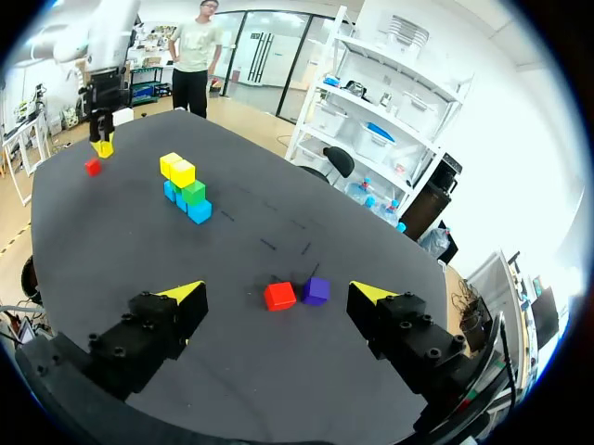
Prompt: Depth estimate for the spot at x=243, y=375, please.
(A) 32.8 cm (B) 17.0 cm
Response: B

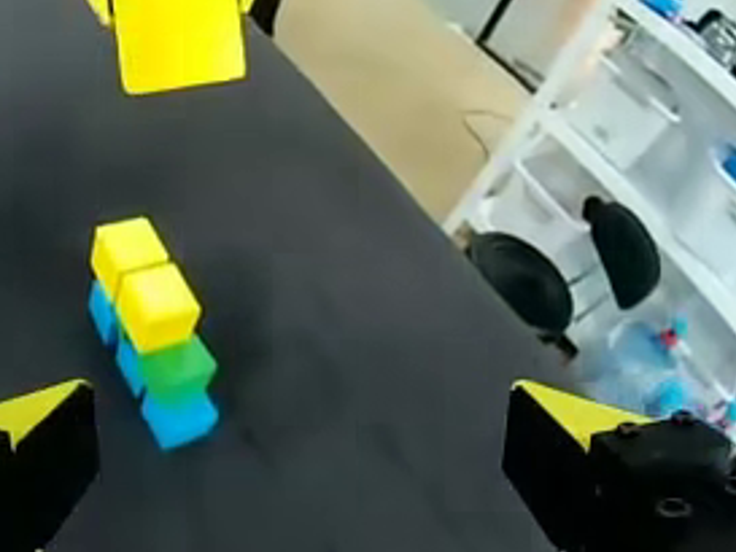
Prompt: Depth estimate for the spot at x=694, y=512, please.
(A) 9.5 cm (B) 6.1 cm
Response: B

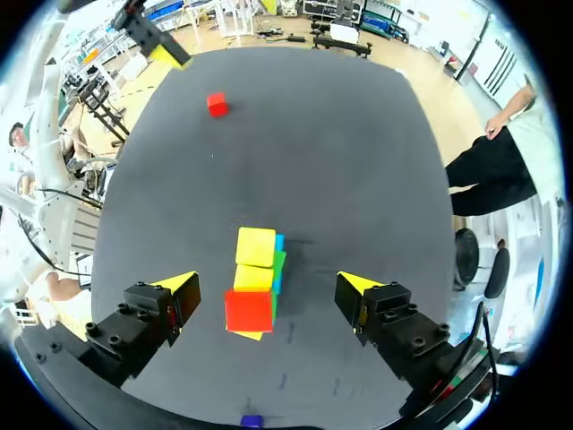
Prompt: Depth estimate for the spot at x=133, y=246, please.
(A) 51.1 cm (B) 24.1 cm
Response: B

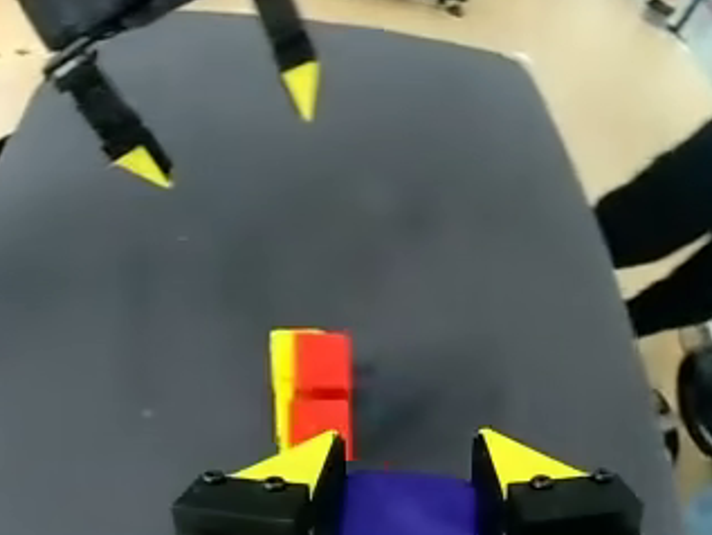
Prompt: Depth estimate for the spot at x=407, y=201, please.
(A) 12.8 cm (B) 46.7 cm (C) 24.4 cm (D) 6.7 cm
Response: B

